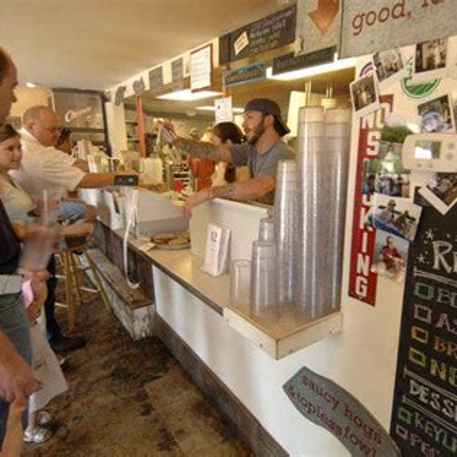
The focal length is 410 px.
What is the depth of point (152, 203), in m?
2.705
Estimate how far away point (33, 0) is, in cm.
257.6
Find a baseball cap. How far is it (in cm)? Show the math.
Pixel: (268, 110)
Edges: (250, 100), (288, 129)
Size in pixels = sqrt((288 - 250)**2 + (129 - 100)**2) = 48 px
Actual size ~ 25.0 cm
Depth = focal length * actual size / size in pixels = 410 * 25.0 / 48 = 213.5 cm
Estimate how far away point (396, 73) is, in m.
1.141
